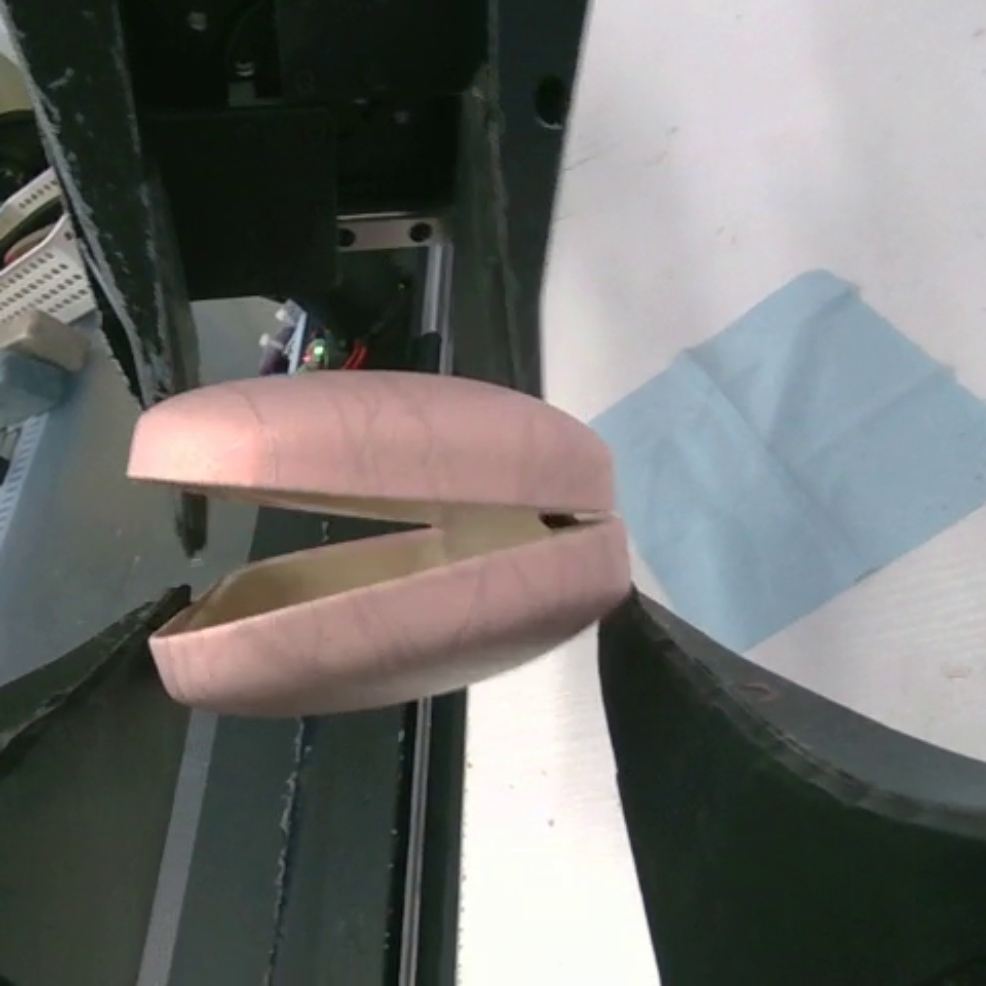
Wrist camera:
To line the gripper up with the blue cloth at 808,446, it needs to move 16cm to the right.
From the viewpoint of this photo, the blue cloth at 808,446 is 36cm away.
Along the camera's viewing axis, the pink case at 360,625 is 10cm out.
